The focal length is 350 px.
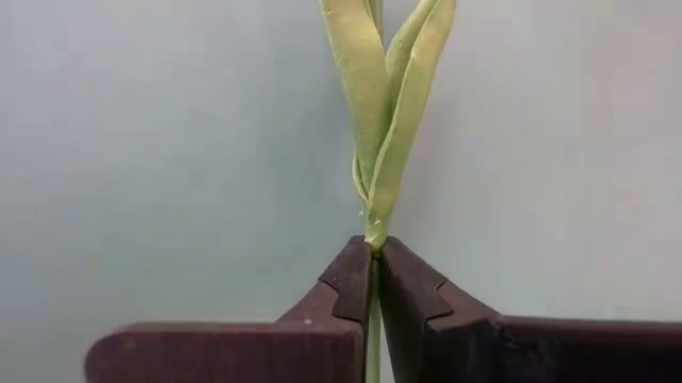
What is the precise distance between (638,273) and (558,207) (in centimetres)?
6.5

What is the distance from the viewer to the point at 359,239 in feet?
0.331

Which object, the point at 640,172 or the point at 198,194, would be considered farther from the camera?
the point at 640,172

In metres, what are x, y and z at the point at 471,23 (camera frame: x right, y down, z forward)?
(0.055, -0.073, 0.147)

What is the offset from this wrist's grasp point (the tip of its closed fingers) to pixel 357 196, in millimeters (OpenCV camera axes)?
(-5, -18, 21)

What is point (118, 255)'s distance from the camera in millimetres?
107

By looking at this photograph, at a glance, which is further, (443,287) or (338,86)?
(338,86)

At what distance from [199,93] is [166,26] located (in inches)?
0.93

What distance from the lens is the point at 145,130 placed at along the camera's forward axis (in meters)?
0.110

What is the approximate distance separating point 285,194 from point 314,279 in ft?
0.107

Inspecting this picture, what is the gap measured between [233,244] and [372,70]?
7.2 centimetres

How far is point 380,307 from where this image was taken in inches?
3.66

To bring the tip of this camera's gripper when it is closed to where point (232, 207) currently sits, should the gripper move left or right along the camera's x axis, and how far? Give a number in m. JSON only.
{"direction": "left", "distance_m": 0.048}

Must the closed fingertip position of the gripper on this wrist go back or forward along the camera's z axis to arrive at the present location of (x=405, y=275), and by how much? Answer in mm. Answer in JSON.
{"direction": "back", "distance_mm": 32}

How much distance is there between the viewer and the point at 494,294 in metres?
0.150

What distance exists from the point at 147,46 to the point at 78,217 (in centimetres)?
5.8

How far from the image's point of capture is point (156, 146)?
0.364ft

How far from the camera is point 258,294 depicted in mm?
120

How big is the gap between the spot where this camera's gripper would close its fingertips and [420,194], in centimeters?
4.1

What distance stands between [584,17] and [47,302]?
0.246 meters

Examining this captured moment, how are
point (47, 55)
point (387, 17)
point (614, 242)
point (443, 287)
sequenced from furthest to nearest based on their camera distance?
point (614, 242) > point (387, 17) > point (47, 55) > point (443, 287)

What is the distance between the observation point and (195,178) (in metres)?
0.114

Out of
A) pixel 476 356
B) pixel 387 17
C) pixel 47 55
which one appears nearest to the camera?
pixel 476 356

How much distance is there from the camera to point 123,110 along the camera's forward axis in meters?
0.108

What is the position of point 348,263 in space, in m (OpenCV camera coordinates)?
(0.001, 0.017, 0.083)

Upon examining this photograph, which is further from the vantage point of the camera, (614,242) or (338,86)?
(614,242)

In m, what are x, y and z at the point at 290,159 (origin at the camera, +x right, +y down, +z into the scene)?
(-0.019, -0.013, 0.124)
